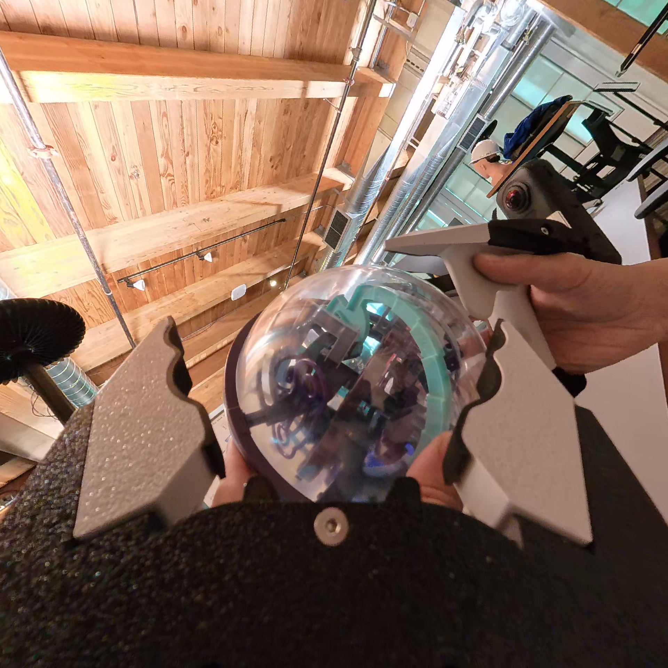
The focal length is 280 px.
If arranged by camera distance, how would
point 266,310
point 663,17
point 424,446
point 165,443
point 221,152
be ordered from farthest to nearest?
point 221,152 > point 663,17 > point 266,310 > point 424,446 > point 165,443

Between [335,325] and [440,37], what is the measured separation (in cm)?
397.5

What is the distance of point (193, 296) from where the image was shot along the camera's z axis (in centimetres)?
382.4

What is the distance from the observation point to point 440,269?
1542mm

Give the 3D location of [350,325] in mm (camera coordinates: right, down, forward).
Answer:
(9, -4, 144)

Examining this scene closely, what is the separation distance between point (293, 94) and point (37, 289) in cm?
259.6

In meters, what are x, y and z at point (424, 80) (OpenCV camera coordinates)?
(0.975, -2.716, 3.003)

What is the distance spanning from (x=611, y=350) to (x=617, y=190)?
1637mm

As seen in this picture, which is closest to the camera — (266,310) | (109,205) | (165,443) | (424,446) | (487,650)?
(487,650)

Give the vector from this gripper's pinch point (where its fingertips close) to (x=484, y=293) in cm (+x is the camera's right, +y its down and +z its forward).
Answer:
(9.7, -1.2, 2.8)

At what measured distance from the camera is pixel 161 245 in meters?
2.603

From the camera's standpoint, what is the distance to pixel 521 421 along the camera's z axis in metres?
0.074

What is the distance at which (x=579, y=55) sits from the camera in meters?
4.866

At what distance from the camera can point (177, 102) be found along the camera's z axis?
2.214 meters

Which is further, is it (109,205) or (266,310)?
(109,205)

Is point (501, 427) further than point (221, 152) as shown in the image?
No

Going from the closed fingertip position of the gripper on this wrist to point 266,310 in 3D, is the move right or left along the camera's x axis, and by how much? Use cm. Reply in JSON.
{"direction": "left", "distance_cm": 4.0}

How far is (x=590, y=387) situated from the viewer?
415mm

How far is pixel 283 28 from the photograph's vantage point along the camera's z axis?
2.406 meters

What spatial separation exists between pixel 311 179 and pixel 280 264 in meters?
1.367

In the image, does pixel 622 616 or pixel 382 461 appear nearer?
pixel 622 616

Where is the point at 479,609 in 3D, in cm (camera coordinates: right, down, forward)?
(2.1, 4.0, 4.1)

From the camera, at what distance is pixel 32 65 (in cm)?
136.2

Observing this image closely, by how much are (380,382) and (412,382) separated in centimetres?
1.5

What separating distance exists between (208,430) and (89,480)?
0.080ft

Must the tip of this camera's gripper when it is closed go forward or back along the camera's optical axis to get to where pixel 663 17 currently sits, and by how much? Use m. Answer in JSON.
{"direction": "forward", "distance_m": 0.832}

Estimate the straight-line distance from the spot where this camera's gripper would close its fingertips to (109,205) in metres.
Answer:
3.143
